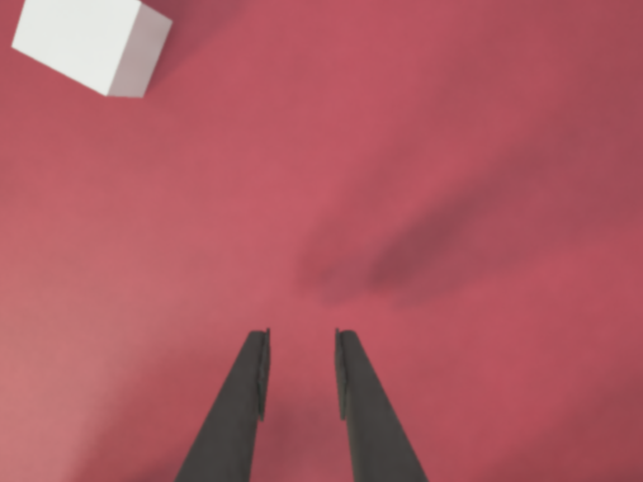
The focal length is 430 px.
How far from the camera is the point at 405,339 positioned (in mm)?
188

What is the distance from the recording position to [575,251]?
0.580ft

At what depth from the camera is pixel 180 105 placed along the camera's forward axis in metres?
0.157

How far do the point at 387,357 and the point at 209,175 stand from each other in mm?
109

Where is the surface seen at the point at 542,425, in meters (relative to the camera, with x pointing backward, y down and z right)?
(-0.203, 0.088, 0.105)

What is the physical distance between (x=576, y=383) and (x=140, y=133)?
0.216 meters

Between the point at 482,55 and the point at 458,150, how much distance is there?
1.34 inches

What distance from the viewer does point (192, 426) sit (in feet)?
0.656

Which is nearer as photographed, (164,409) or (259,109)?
(259,109)

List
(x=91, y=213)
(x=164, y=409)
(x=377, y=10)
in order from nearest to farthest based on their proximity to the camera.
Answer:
(x=377, y=10)
(x=91, y=213)
(x=164, y=409)

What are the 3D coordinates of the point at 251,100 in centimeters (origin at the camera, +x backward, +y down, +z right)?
(-15.7, -5.1, -2.6)

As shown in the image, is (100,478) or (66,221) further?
(100,478)

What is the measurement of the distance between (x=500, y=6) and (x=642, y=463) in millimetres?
223

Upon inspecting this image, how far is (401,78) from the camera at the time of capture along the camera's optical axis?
155mm

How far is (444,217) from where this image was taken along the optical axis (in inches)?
6.75

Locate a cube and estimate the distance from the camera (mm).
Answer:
[94,39], 124 mm

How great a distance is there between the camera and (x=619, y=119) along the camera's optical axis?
16.1 cm

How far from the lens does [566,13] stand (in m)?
0.150
